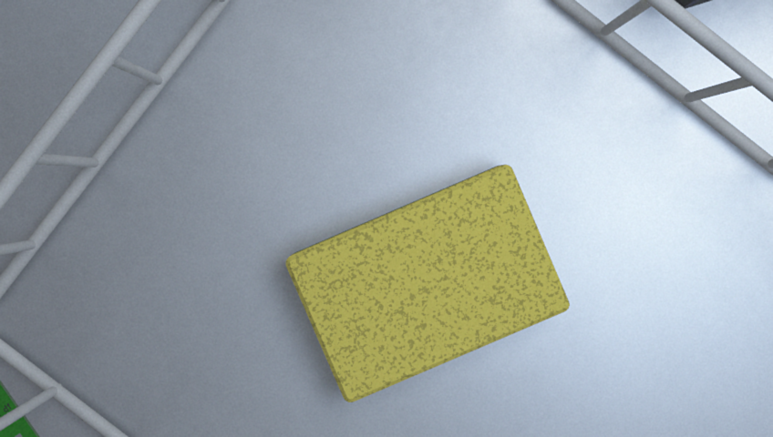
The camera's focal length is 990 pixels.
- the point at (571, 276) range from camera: 18.6 in
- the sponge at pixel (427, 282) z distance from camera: 17.6 in
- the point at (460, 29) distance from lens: 18.4 in
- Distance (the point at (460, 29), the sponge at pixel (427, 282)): 4.8 in
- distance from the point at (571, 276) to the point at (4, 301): 10.7 in
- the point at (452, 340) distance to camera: 17.6 in
